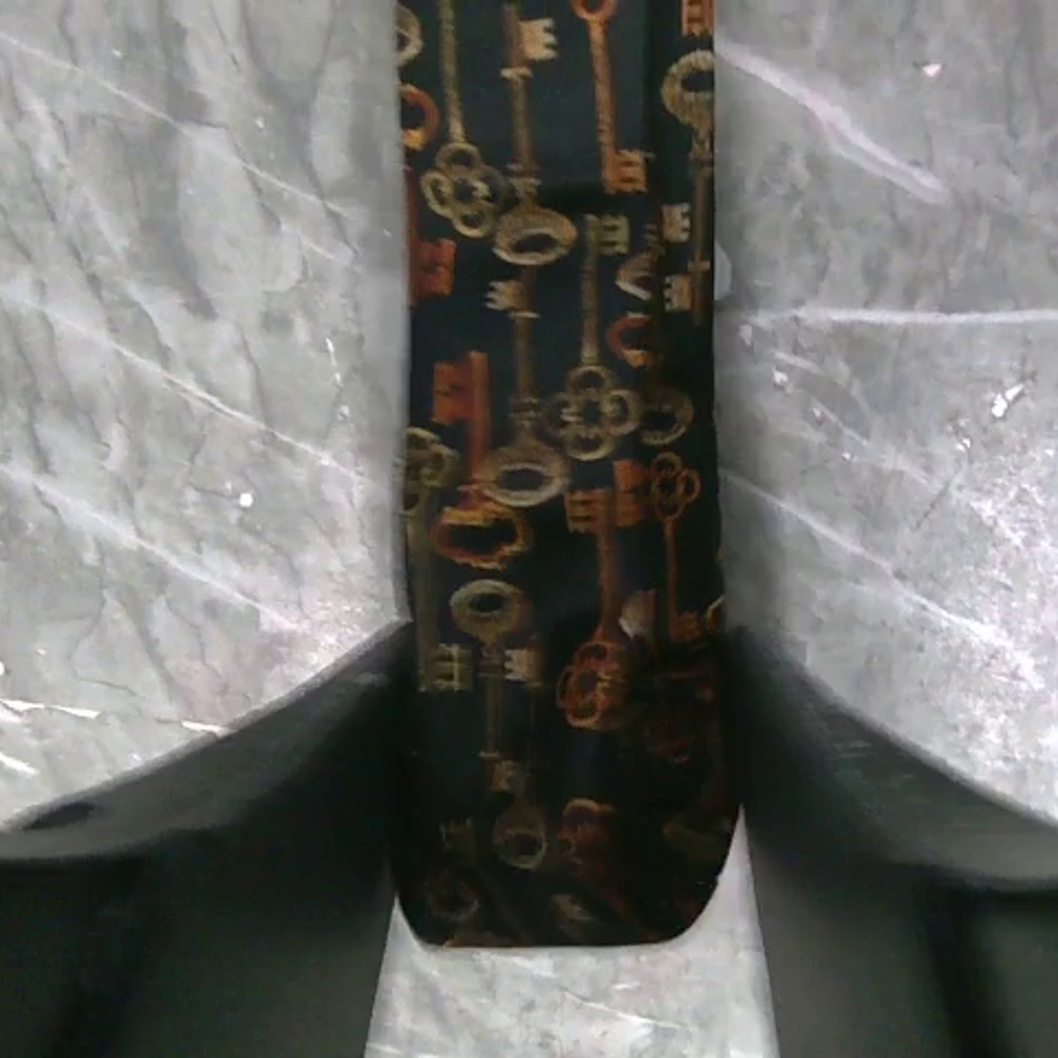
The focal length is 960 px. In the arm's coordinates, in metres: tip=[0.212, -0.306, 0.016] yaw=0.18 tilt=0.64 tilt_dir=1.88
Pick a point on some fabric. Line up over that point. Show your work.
Fabric: pixel (571, 805)
Where the gripper would land: (580, 646)
Error right in the picture ≈ 0.003 m
Error up in the picture ≈ -0.011 m
Picture right, in the arm's axes = (cos(yaw), sin(yaw)) = (cos(0.18), sin(0.18)) = (0.984, 0.179)
Picture up, in the arm's axes = (-sin(yaw), cos(yaw)) = (-0.179, 0.984)
Move = error right * picture right + error up * picture up = 0.003 * (0.984, 0.179) + (-0.011) * (-0.179, 0.984) = (0.005, -0.010) m
Target = tip + move = (0.212, -0.306) + (0.005, -0.010) = (0.217, -0.316) m
Length of the move = sqrt(0.005^2 + (-0.010)^2) = 0.011 m
Lined up already (within 0.02 m)? 0.011 < 0.02, so yes
